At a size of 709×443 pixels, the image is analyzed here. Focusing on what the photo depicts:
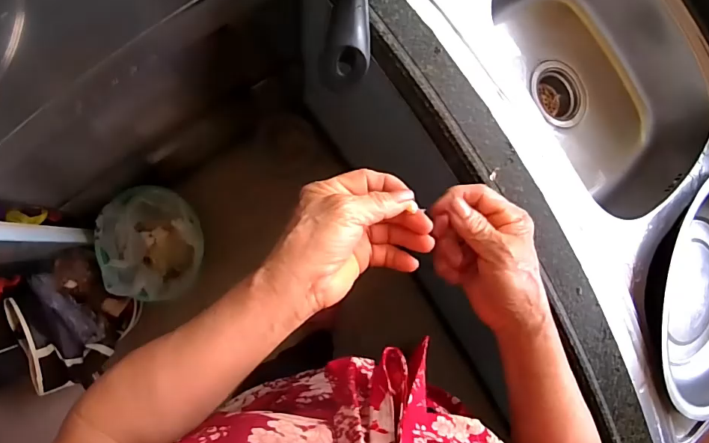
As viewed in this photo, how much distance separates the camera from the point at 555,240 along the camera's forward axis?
0.457 metres

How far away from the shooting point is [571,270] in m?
0.461

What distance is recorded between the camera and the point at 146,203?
3.094ft

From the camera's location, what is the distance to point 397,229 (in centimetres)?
34.7

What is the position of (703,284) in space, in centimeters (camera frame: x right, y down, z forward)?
(57.8, 11.1, 58.5)

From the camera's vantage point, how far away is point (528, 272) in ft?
1.047

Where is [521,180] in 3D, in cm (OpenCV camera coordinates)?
(17.5, -3.9, 45.6)

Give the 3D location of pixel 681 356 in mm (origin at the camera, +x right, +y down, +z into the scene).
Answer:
(538, 222, 579)

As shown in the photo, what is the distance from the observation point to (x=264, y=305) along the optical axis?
0.941 feet

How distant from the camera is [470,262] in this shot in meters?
0.342

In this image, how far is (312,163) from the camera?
116.7cm

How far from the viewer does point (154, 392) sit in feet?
0.894
